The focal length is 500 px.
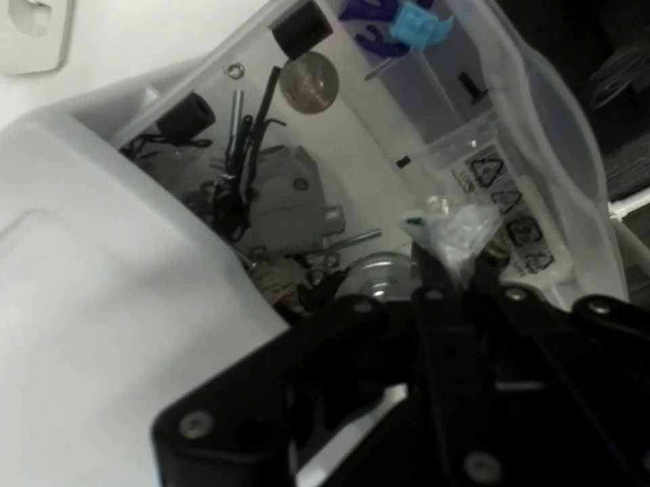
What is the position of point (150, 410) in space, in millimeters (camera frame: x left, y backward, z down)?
(61, -178, 59)

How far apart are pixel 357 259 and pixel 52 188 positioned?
10.8cm

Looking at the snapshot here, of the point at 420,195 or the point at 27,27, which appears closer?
the point at 420,195

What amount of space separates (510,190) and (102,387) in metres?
0.160

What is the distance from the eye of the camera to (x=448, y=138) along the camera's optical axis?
177mm

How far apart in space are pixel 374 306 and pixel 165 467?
60 mm

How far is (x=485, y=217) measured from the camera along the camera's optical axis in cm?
16.0

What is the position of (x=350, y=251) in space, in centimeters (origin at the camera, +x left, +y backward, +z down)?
(-1.0, -20.0, 0.3)

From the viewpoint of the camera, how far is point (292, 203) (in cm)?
17.9

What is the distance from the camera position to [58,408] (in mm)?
180

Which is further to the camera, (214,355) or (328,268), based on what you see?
(328,268)

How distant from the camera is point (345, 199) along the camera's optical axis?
0.191 m

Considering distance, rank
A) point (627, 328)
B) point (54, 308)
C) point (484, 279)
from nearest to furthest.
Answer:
point (627, 328) < point (484, 279) < point (54, 308)

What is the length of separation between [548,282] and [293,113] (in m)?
0.121

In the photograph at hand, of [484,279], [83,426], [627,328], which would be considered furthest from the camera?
[83,426]

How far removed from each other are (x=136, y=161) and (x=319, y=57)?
0.072 m

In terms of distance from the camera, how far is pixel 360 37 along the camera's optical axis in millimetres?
163

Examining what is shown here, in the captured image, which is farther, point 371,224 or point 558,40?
point 558,40

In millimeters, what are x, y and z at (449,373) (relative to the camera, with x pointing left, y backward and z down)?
(-22, -88, 24)

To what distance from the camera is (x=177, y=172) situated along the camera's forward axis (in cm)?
18.5

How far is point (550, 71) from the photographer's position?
0.130m

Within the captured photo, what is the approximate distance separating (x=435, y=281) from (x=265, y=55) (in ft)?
0.317

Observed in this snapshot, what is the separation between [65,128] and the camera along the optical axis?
0.137 m
